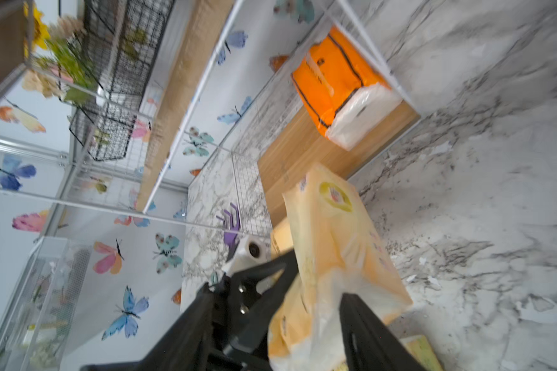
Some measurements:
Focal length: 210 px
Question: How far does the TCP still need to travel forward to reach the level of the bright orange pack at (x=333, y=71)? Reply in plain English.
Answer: Only counting the approach direction, the bright orange pack at (x=333, y=71) is forward of the fingertip plane by 249 mm.

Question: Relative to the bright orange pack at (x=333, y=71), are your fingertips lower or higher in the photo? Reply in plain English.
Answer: In the photo, the fingertips appear lower than the bright orange pack at (x=333, y=71).

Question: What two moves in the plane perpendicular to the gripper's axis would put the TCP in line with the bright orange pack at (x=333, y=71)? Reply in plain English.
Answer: The sideways and vertical offset from the gripper's axis to the bright orange pack at (x=333, y=71) is 79 mm to the right and 91 mm up.

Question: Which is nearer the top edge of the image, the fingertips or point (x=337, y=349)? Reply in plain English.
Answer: The fingertips are nearer the top of the image than point (x=337, y=349).

